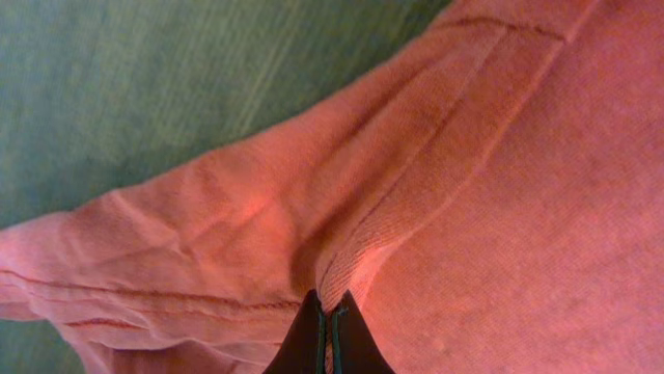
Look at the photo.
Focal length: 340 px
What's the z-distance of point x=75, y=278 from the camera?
4.9 inches
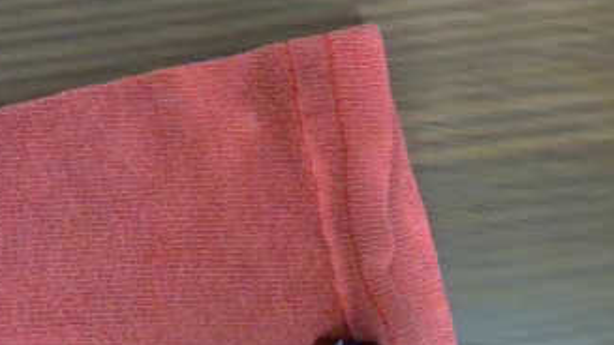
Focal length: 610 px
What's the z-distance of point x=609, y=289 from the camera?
4.0 inches
